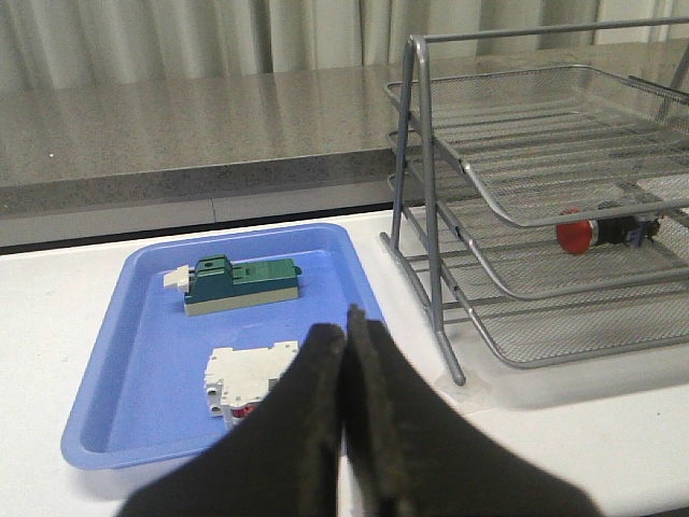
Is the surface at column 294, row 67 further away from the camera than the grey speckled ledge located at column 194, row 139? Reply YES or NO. YES
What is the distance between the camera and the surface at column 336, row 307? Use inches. 21.8
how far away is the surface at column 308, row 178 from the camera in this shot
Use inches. 27.8
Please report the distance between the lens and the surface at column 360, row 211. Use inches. 29.4
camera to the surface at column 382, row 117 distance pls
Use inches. 32.5
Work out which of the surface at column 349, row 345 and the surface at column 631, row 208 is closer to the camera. surface at column 349, row 345
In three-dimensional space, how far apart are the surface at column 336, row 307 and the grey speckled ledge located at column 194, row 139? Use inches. 14.7
